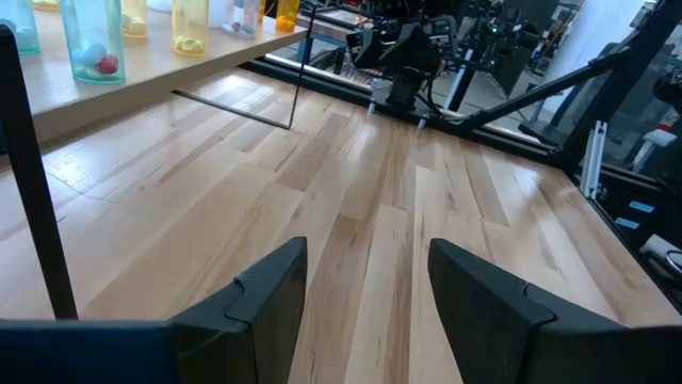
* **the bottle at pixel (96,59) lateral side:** Left
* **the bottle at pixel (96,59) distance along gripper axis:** 8.1 cm
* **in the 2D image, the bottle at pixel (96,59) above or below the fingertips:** Above
